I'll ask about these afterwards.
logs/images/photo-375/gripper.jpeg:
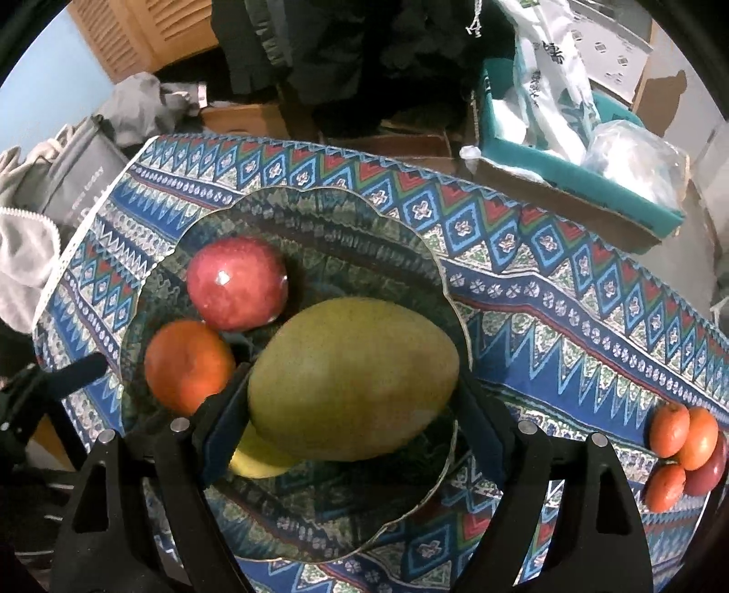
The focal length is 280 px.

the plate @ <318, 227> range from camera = 213 millimeters
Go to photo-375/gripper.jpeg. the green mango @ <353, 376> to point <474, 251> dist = 150 millimeters
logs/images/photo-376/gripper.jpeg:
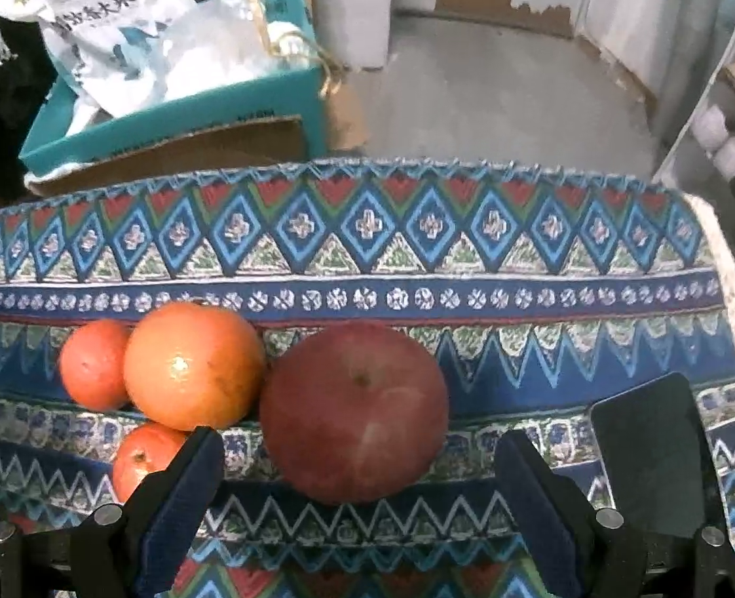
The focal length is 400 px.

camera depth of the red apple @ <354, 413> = 128 millimeters
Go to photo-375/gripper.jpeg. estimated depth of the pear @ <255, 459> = 117 millimeters
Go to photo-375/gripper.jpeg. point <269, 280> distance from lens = 166 millimeters
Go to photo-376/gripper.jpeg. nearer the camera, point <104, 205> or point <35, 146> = point <104, 205>
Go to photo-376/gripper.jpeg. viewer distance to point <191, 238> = 215 millimeters
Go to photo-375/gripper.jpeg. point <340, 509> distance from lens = 140 millimeters
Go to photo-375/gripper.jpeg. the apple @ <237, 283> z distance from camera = 160 millimeters
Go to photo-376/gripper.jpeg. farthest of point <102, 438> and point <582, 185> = point <582, 185>
